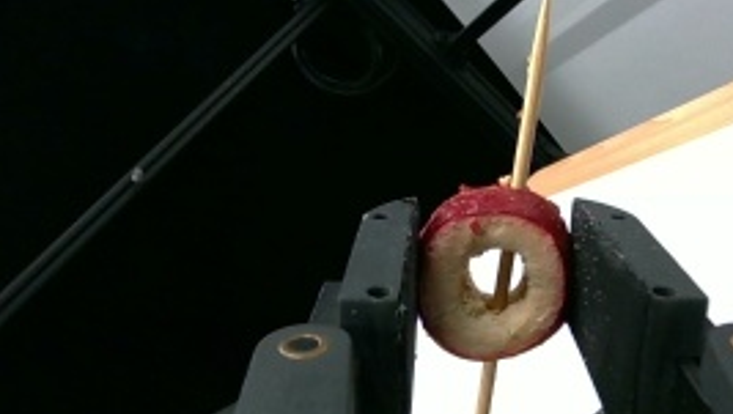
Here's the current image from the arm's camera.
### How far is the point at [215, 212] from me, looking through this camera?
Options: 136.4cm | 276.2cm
136.4cm

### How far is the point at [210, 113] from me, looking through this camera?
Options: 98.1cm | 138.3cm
138.3cm

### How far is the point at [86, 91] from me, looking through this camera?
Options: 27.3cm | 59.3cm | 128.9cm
128.9cm

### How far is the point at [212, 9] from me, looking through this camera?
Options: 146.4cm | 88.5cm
146.4cm

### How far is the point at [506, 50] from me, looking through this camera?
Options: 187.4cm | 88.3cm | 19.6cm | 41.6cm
187.4cm

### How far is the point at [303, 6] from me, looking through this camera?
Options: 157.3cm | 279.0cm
157.3cm

